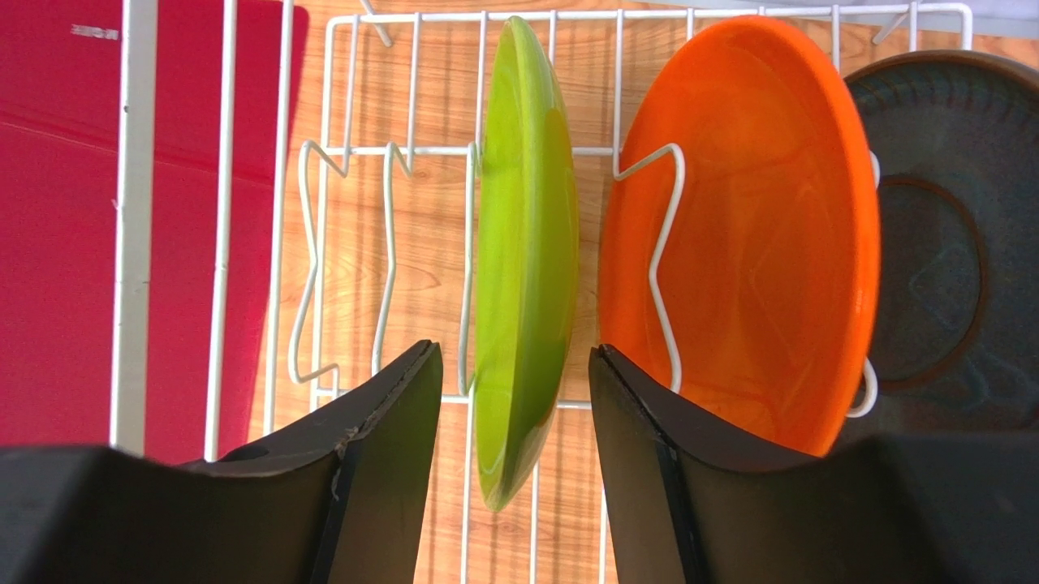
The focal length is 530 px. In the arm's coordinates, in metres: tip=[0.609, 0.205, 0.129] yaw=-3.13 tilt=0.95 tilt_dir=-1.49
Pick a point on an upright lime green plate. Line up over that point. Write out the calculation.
Upright lime green plate: at (523, 244)
Spot straight below the gripper: (533, 339)
Error right in the picture ≈ 0.007 m
Error up in the picture ≈ 0.024 m
Picture right, in the arm's axes = (cos(yaw), sin(yaw)) = (cos(-3.13), sin(-3.13)) = (-1.000, -0.012)
Picture up, in the arm's axes = (-sin(yaw), cos(yaw)) = (0.012, -1.000)
Move = error right · picture right + error up · picture up = 0.007 · (-1.000, -0.012) + 0.024 · (0.012, -1.000) = (-0.007, -0.024) m
New position = tip + move = (0.609, 0.205) + (-0.007, -0.024) = (0.602, 0.181) m
Distance to move = √((-0.007)² + (-0.024)²) = 0.025 m
Already lined up (within 0.02 m)? 0.025 ≥ 0.02, so no
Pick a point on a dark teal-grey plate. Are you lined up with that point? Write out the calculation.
Dark teal-grey plate: at (940, 281)
Spot straight below the gripper: (533, 339)
Error right in the picture ≈ 0.119 m
Error up in the picture ≈ 0.019 m
Picture right, in the arm's axes = (cos(yaw), sin(yaw)) = (cos(-3.13), sin(-3.13)) = (-1.000, -0.012)
Picture up, in the arm's axes = (-sin(yaw), cos(yaw)) = (0.012, -1.000)
Move = error right · picture right + error up · picture up = 0.119 · (-1.000, -0.012) + 0.019 · (0.012, -1.000) = (-0.119, -0.020) m
New position = tip + move = (0.609, 0.205) + (-0.119, -0.020) = (0.490, 0.185) m
Distance to move = √((-0.119)² + (-0.020)²) = 0.121 m
Lined up (within 0.02 m)? 0.121 ≥ 0.02, so no
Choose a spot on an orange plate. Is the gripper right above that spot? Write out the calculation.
Orange plate: at (745, 231)
Spot straight below the gripper: (533, 339)
Error right in the picture ≈ 0.064 m
Error up in the picture ≈ 0.032 m
Picture right, in the arm's axes = (cos(yaw), sin(yaw)) = (cos(-3.13), sin(-3.13)) = (-1.000, -0.012)
Picture up, in the arm's axes = (-sin(yaw), cos(yaw)) = (0.012, -1.000)
Move = error right · picture right + error up · picture up = 0.064 · (-1.000, -0.012) + 0.032 · (0.012, -1.000) = (-0.064, -0.033) m
New position = tip + move = (0.609, 0.205) + (-0.064, -0.033) = (0.545, 0.172) m
Distance to move = √((-0.064)² + (-0.033)²) = 0.072 m
Lined up (within 0.02 m)? 0.072 ≥ 0.02, so no
